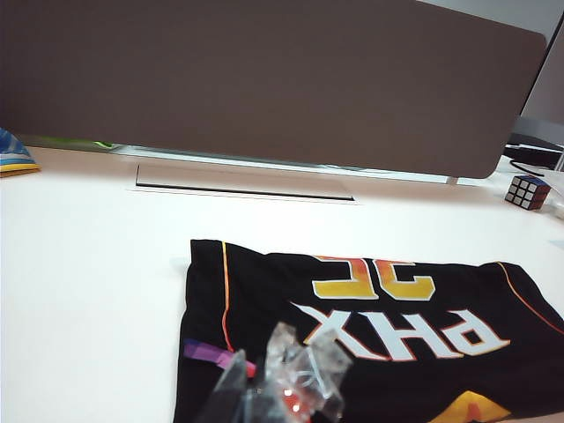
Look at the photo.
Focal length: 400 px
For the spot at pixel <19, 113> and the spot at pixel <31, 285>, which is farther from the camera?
spot at pixel <19, 113>
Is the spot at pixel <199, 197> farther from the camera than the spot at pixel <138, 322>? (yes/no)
Yes.
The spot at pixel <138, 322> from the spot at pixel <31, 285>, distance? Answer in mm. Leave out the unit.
112
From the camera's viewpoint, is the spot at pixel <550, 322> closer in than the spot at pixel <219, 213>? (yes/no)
Yes.
